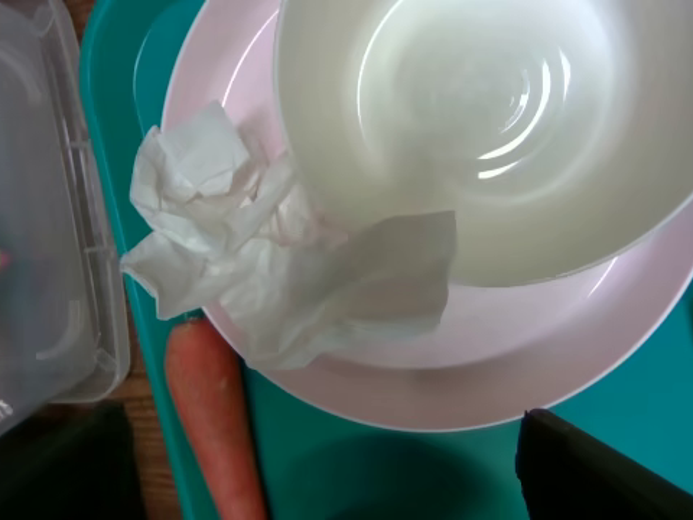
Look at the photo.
Find: distance between gripper tips and the white napkin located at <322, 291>. Use m. Use a full sentence.
=> The gap from the gripper tips to the white napkin is around 0.044 metres.
Find: distance between gripper tips and the white bowl located at <545, 116>. Use m. Use a full sentence.
=> The gap from the gripper tips to the white bowl located at <545, 116> is around 0.129 metres.
Find: distance between gripper tips and the carrot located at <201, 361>. Use m. Use a full sentence.
=> The gap from the gripper tips to the carrot is around 0.104 metres.
